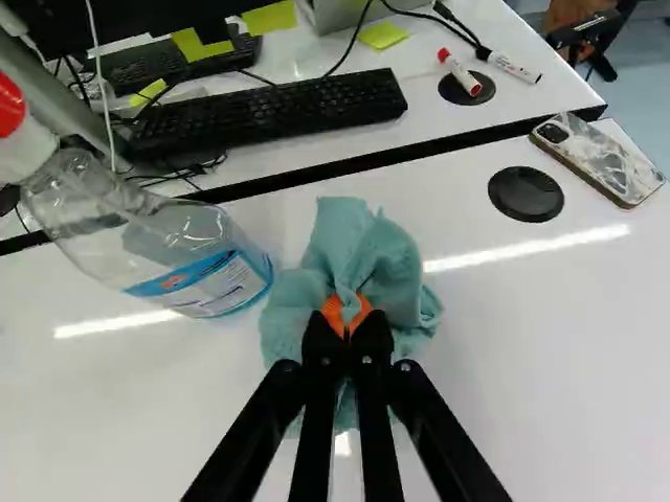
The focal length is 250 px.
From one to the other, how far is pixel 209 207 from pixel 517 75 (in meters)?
0.517

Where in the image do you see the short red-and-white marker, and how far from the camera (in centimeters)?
(458, 72), 40.3 centimeters

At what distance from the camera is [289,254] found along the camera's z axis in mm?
321

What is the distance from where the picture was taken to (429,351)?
257 millimetres

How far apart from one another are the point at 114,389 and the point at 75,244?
21.1cm

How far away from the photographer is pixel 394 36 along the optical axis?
486 mm

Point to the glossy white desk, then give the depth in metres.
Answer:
[544, 366], 0.242 metres

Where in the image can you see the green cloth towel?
(360, 256)

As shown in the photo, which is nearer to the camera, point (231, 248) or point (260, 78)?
point (231, 248)

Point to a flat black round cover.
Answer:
(526, 195)

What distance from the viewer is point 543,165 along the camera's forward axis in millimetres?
340

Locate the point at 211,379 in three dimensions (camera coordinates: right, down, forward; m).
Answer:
(-0.141, 0.127, 0.264)

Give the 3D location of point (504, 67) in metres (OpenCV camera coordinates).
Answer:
(0.269, -0.325, 0.414)

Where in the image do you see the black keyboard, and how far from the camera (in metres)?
[271,114], 0.387 metres

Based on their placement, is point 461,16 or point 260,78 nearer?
point 260,78

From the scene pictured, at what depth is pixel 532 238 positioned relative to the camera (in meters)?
0.299

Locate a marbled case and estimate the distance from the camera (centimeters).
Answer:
(598, 159), 32.4 centimeters

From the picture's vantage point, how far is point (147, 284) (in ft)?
0.636

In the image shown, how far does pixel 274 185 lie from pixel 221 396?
0.286 m

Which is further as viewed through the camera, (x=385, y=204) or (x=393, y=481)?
(x=385, y=204)

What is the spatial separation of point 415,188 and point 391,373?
0.925ft

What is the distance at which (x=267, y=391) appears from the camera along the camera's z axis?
0.111 m

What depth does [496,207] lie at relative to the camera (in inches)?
12.60
